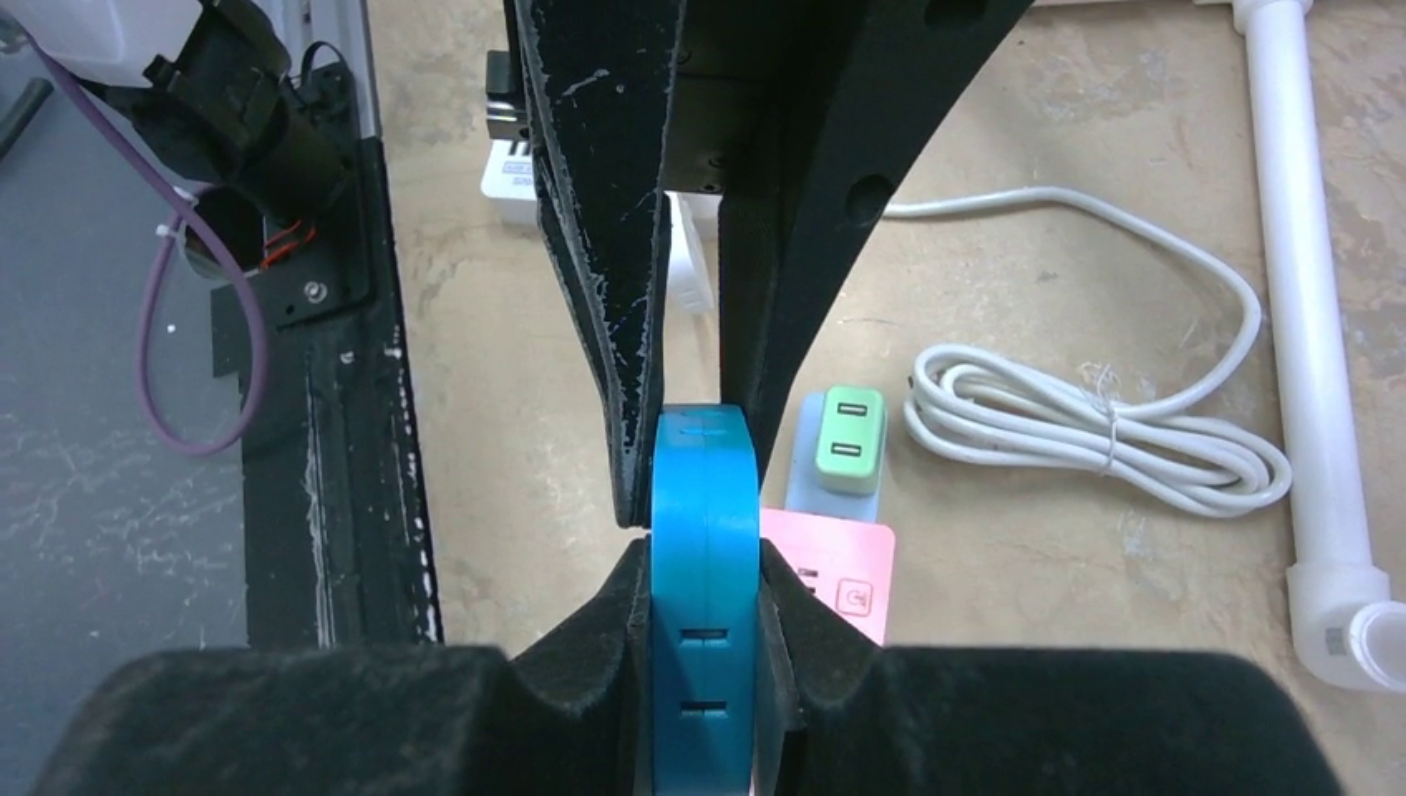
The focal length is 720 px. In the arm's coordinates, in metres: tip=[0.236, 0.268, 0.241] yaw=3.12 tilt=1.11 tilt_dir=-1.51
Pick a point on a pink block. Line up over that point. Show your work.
Pink block: at (836, 551)
Going straight down, the gripper lands at: (707, 535)
Error right in the image ≈ 0.025 m
Error up in the image ≈ 0.011 m (as if seen from straight overhead; perspective puts the point's pixel below the landing spot)
Image right, in the arm's axes = (cos(yaw), sin(yaw)) = (cos(3.12), sin(3.12)) = (-1.000, 0.022)
Image up, in the arm's axes = (-sin(yaw), cos(yaw)) = (-0.022, -1.000)
Move = error right × image right + error up × image up = 0.025 × (-1.000, 0.022) + 0.011 × (-0.022, -1.000) = (-0.025, -0.010) m
Goal = tip + move = (0.236, 0.268) + (-0.025, -0.010) = (0.211, 0.258) m
Distance to move = √((-0.025)² + (-0.010)²) = 0.027 m
Lined up before the move (within 0.02 m)? 0.027 ≥ 0.02, so no
